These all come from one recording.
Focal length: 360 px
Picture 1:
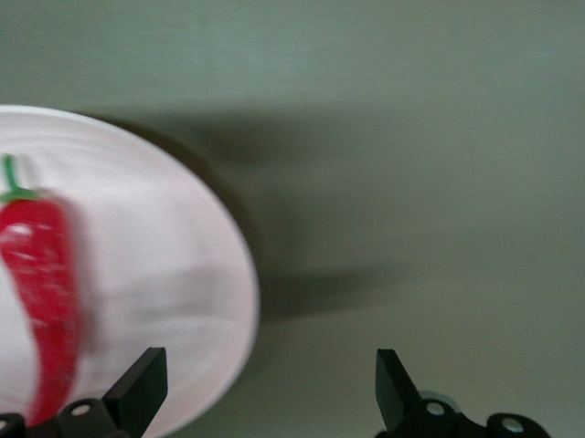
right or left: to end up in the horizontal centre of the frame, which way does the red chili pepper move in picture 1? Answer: right
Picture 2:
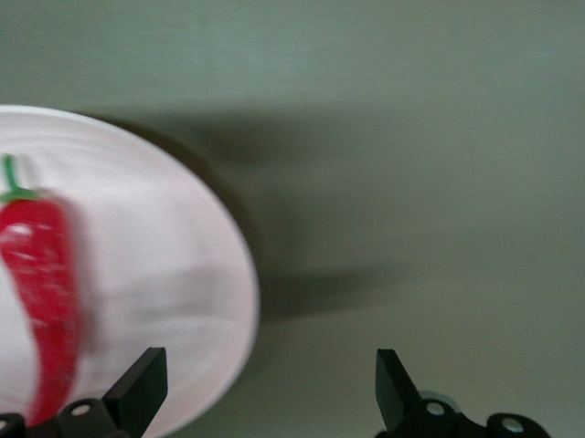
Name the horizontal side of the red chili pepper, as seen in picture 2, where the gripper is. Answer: right
